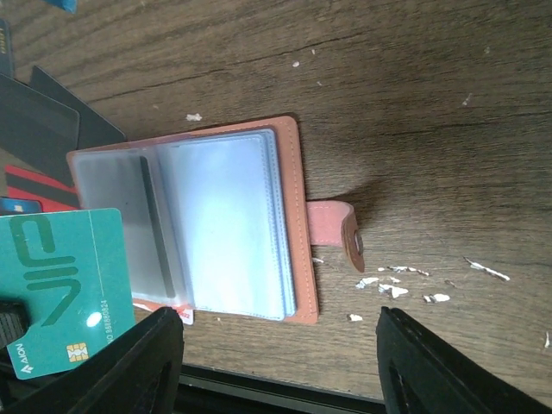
If you scatter-plot the objects' pixel coordinates on matplotlib's default y-up axes without inverting them, which of the teal credit card seen at x=64, y=266 or the black card seen at x=39, y=129 is plotted higher? The teal credit card.
Gripper shoves the teal credit card seen at x=64, y=266 sideways, camera view: which way does it go, left or right? Left.
If the image is read out row by row starting from the top, is the teal credit card seen at x=64, y=266 reached before the black card seen at x=39, y=129? No.
